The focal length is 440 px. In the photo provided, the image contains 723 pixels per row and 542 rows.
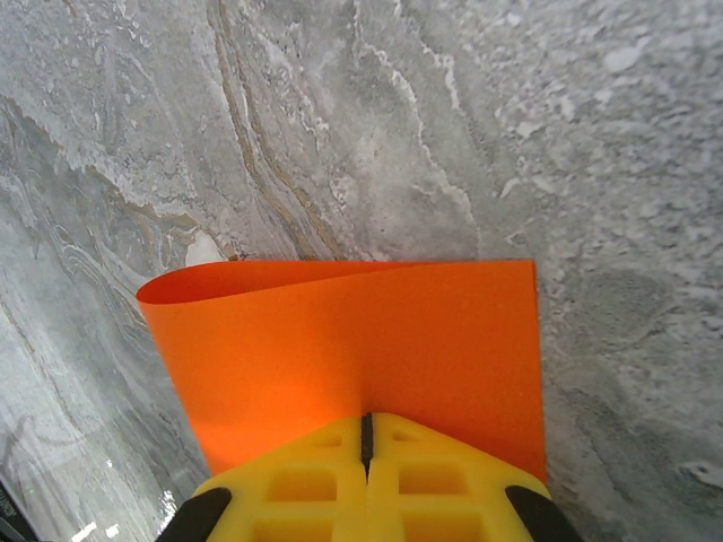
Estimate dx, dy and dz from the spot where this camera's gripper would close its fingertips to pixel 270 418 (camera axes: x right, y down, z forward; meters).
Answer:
(-0.023, -0.001, 0.010)

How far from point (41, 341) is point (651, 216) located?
0.879 feet

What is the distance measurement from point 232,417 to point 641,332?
0.091 m

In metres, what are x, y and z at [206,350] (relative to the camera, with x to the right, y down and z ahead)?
(-0.038, 0.019, 0.105)

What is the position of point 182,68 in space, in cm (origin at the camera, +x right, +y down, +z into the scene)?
(-4.4, -5.0, 10.7)

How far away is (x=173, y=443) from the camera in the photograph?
159 mm

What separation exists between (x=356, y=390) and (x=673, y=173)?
0.210 ft

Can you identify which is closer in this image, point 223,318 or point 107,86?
point 223,318

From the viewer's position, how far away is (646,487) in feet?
0.212

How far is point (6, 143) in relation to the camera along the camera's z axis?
19.0 cm

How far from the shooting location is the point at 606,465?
0.222 ft

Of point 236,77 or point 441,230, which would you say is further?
point 236,77

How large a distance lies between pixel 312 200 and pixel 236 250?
3.0 centimetres

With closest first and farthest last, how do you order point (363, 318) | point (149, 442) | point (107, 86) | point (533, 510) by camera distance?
point (533, 510) < point (363, 318) < point (107, 86) < point (149, 442)

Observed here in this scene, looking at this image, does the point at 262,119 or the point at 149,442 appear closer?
the point at 262,119

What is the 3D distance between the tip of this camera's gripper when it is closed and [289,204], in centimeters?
5.3

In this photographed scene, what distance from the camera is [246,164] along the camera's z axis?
0.100 metres

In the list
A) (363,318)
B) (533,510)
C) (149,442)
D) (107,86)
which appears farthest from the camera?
(149,442)

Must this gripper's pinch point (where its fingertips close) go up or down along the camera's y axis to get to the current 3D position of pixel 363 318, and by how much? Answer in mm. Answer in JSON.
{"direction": "up", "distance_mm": 27}

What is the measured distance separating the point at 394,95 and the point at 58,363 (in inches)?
8.85

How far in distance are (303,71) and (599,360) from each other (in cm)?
7.2

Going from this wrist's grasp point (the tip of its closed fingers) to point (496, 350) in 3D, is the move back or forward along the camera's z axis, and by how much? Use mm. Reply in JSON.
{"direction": "back", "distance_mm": 21}

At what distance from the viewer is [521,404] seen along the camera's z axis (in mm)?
73

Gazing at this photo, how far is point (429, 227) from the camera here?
0.251ft

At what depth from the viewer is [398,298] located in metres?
0.078

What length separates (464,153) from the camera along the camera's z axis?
70 mm

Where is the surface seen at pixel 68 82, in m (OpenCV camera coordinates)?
(-0.097, -0.062, 0.143)
